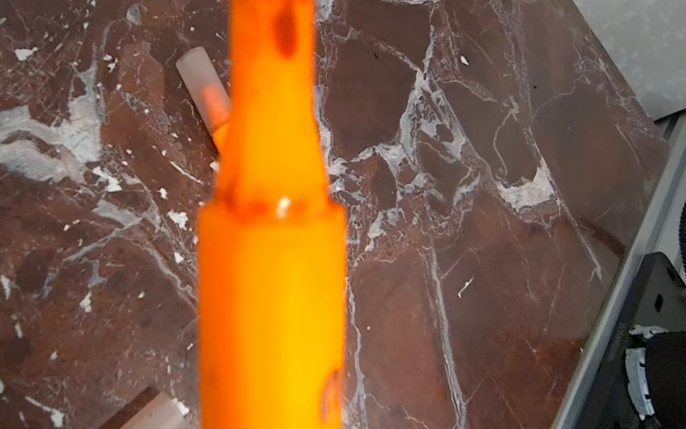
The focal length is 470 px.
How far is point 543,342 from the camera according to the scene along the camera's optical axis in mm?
307

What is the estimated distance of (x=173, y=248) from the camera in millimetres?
187

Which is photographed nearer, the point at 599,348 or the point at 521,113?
the point at 599,348

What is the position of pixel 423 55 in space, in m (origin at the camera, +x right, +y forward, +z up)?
(0.051, 0.315, 0.098)

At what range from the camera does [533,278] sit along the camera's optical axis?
0.318 metres

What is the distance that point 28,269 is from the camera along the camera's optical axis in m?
0.155

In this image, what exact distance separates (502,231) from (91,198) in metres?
0.239

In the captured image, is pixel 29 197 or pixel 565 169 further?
pixel 565 169

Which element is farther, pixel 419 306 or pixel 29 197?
pixel 419 306

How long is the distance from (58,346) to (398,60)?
237 mm

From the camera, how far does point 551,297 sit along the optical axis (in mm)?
322

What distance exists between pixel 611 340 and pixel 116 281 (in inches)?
12.27

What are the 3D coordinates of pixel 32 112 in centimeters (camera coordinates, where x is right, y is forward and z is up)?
(-12.1, 16.6, 3.7)

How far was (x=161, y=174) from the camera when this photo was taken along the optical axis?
0.628 feet

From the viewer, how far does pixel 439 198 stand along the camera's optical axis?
0.943 ft

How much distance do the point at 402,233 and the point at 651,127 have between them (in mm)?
339

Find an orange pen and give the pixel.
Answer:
(269, 264)

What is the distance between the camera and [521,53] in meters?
0.387
